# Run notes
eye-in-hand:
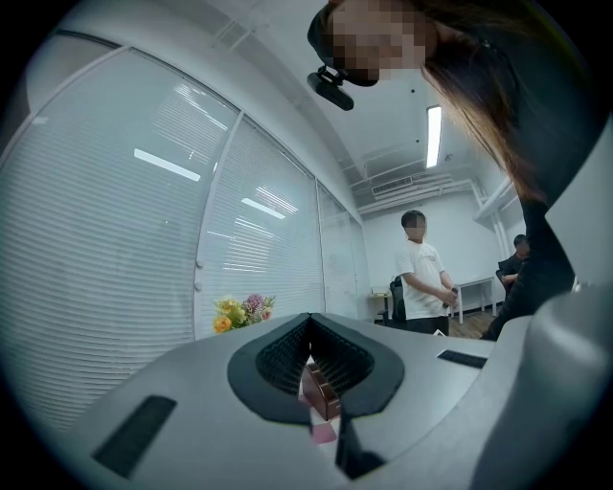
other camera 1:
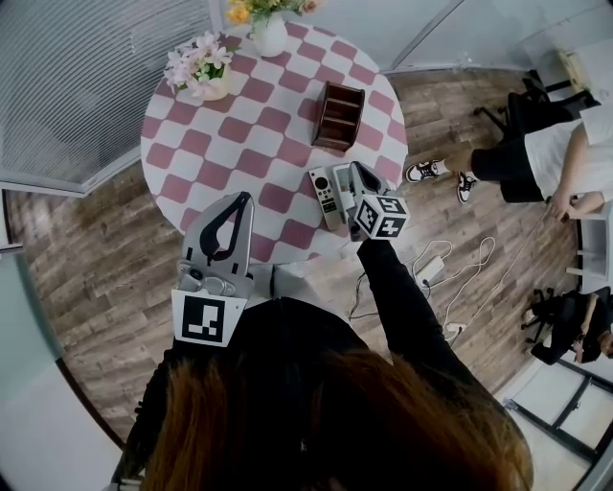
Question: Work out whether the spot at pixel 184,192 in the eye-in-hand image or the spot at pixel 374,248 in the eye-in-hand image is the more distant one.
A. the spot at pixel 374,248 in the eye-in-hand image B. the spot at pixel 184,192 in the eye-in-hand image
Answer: A

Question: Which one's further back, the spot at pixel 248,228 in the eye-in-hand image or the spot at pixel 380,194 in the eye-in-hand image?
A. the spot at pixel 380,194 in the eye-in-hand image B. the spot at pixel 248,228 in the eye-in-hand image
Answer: A

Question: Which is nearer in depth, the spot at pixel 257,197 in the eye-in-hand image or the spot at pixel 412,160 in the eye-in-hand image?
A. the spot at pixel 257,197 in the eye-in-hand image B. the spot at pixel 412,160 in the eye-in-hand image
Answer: A

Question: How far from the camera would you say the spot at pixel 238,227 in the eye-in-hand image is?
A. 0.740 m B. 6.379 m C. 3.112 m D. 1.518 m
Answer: A

